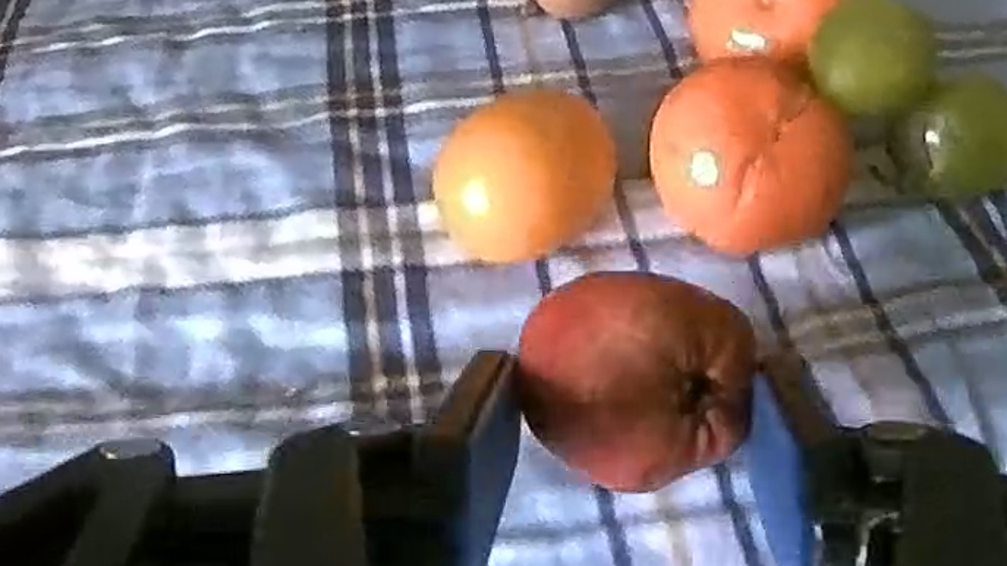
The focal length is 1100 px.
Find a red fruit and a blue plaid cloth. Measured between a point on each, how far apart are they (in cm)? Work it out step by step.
Red fruit: pixel (632, 371), depth: about 13.8 cm
Blue plaid cloth: pixel (53, 27), depth: about 26.7 cm
Offset in the image plane: about 16.7 cm
Depth offset = 26.7 - 13.8 = 12.9 cm
Straight-line distance = sqrt(offset in the image plane^2 + depth offset^2) = sqrt(16.7^2 + 12.9^2) = 21.1 cm
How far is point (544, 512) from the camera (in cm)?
17.0
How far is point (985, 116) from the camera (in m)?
0.22
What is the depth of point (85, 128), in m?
0.24
